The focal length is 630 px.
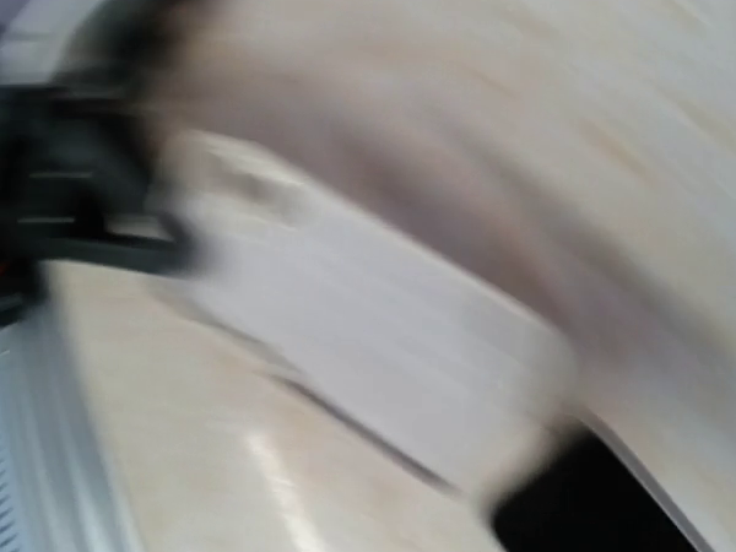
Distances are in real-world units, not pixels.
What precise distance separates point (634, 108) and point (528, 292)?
13.6 centimetres

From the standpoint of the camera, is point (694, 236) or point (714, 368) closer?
point (714, 368)

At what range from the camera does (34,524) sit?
390 millimetres

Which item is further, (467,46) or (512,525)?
(467,46)

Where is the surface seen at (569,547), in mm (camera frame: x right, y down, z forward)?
(94, 126, 271)

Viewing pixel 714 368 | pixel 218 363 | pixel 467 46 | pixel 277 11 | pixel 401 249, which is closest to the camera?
pixel 401 249

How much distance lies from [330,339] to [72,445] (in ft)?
0.911

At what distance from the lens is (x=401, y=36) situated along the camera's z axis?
1.516 ft

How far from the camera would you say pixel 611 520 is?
0.269m

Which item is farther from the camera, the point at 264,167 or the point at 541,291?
the point at 541,291

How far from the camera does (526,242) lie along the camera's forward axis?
350 millimetres

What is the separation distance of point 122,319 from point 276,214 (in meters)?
0.265

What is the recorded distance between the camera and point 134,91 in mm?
568

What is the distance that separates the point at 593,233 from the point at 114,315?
0.342 m

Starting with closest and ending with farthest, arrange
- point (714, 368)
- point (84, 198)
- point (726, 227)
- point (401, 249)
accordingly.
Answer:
point (401, 249)
point (84, 198)
point (714, 368)
point (726, 227)

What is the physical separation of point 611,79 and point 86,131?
0.309 meters

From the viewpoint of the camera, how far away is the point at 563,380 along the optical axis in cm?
30.9

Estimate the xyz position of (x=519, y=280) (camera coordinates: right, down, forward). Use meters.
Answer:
(0.084, 0.002, 0.342)

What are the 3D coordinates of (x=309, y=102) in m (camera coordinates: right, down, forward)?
(-0.045, -0.133, 0.470)

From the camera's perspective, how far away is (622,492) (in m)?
0.273

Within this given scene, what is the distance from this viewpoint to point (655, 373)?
292 mm

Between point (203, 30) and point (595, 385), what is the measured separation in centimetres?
49.0

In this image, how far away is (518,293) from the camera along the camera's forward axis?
0.339 metres
